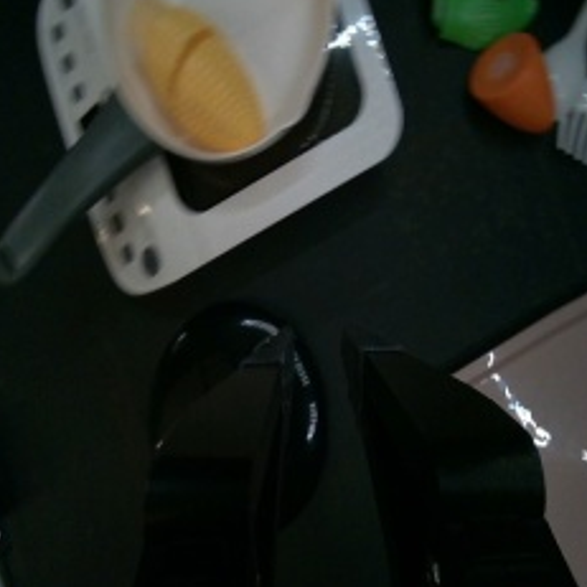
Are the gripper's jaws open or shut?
Slightly open
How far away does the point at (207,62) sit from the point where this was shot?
7.6 inches
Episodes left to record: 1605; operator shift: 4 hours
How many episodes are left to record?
1605 episodes
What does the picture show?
A dim view from above of a gripper over a dark surface with a shiny black rounded object, a white toy stove holding a handled pan with a yellow item in it, and other colourful toy-like items nearby.
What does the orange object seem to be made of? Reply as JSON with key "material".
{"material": "plastic"}
